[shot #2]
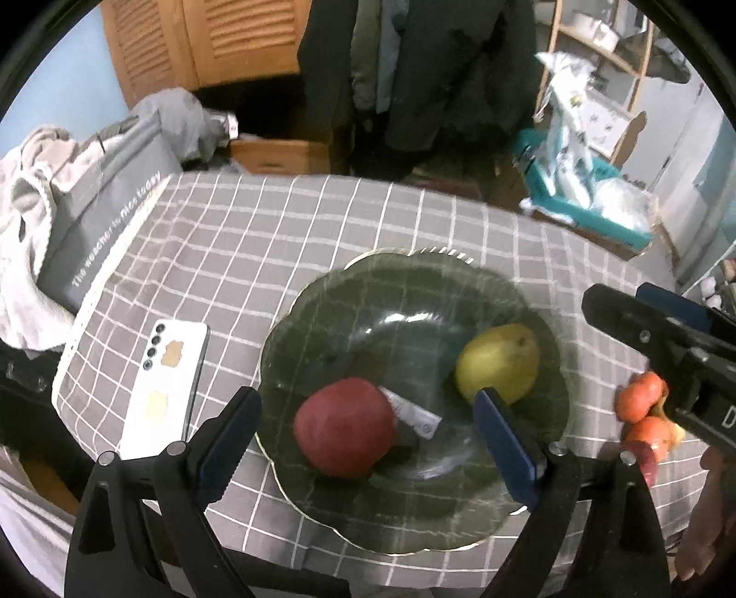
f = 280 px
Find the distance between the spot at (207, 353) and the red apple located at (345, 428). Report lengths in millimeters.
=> roughly 173 millimetres
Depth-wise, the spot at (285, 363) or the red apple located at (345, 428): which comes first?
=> the red apple located at (345, 428)
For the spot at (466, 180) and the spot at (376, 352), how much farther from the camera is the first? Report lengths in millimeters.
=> roughly 453 millimetres
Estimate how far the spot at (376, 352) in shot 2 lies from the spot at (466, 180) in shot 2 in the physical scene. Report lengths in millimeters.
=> roughly 668 millimetres
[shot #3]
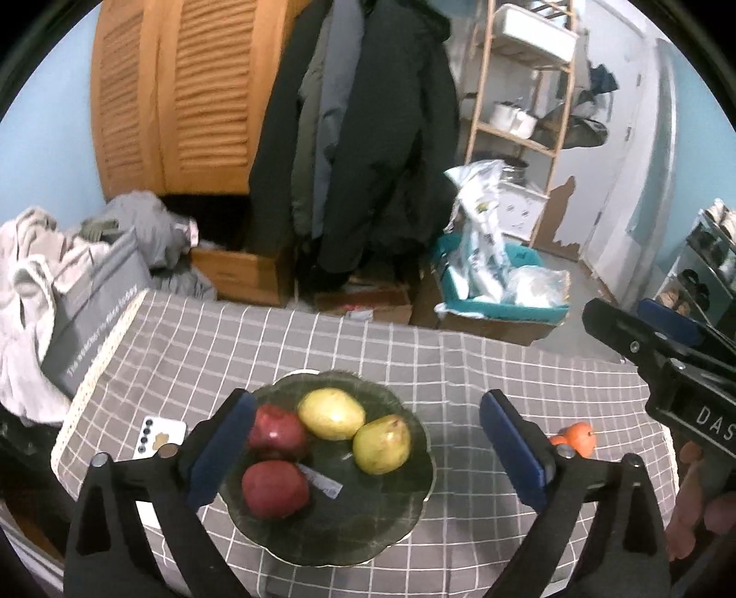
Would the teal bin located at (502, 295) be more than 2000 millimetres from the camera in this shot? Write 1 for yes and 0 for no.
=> 0
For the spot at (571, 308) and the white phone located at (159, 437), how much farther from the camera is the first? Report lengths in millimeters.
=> roughly 947 millimetres
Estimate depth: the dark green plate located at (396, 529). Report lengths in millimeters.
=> roughly 247 millimetres
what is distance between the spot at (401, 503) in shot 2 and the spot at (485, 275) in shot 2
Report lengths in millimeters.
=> roughly 206 millimetres
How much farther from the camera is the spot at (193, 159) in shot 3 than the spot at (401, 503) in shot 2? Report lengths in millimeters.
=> 407 millimetres
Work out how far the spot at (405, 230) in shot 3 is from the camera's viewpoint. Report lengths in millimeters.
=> roughly 673 millimetres
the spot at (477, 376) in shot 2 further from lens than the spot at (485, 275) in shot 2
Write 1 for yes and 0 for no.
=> 0
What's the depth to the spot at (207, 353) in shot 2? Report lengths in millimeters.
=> roughly 248 millimetres
